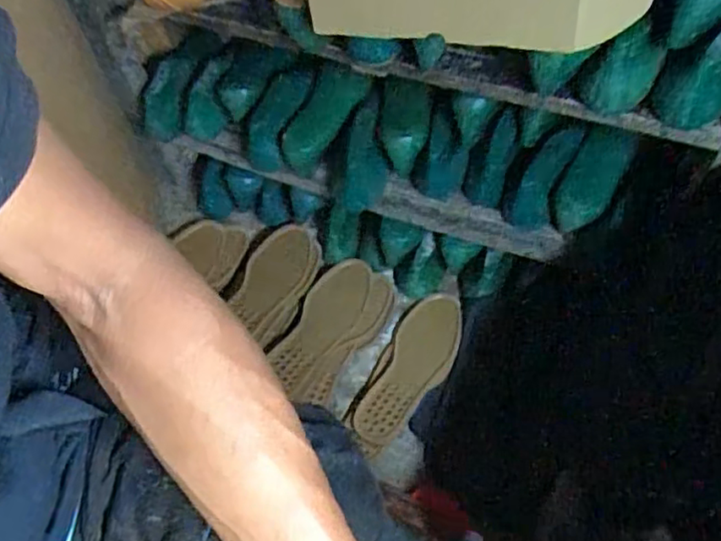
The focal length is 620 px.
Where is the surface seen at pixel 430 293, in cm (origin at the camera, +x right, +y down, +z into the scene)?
(11.6, 3.8, 103.3)

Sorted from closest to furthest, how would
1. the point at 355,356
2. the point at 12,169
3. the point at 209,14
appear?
the point at 12,169
the point at 209,14
the point at 355,356

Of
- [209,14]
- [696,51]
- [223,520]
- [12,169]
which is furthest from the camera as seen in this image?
[209,14]

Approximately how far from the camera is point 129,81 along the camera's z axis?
102.7 cm

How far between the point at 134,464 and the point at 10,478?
0.07 metres

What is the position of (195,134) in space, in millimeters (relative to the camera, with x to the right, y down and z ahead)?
(-277, -228, 1050)

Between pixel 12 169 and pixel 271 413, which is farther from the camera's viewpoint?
pixel 271 413

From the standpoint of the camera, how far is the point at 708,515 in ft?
2.31

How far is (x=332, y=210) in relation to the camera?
1040 mm

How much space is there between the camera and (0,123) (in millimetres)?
244

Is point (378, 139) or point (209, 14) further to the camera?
point (378, 139)

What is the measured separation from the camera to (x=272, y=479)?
0.32m

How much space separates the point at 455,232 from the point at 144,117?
22.05 inches

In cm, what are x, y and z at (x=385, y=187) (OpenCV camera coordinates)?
(4.0, -12.9, 97.0)

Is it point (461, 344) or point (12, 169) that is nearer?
point (12, 169)

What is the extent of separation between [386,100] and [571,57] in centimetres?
34.3

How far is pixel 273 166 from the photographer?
1.03m

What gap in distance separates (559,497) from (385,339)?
0.35 m

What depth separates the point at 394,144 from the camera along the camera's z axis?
91.7 centimetres

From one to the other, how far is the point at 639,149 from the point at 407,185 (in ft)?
1.09

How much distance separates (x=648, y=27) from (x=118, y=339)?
0.53 m

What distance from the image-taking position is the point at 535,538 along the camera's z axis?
2.624ft

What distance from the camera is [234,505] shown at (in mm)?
318
